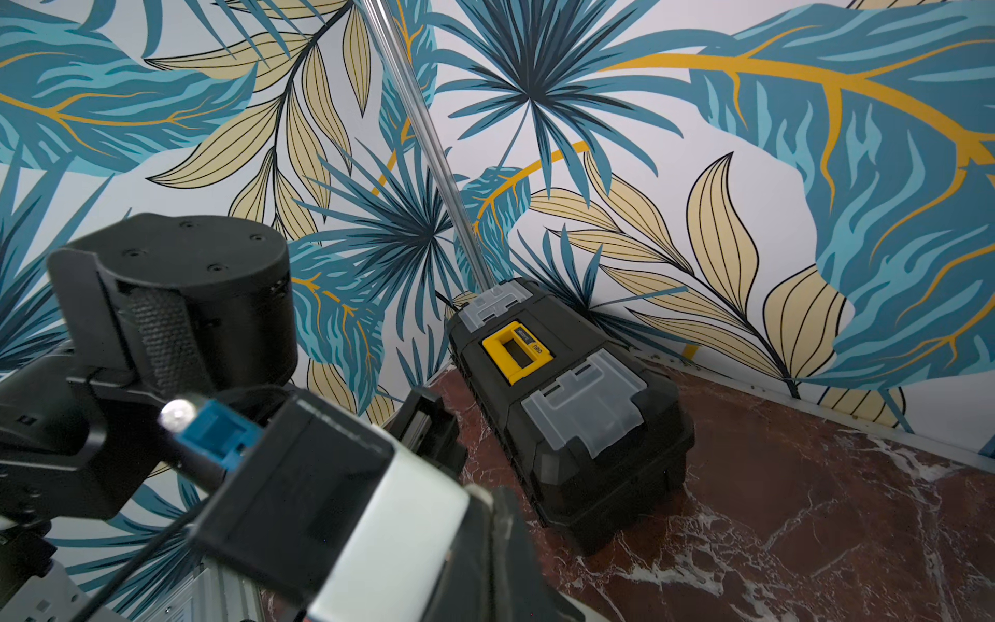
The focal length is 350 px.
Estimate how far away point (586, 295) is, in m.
0.735
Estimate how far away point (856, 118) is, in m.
0.338
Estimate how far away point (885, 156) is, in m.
0.339
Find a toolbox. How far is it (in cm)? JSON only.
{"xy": [592, 426], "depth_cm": 38.3}
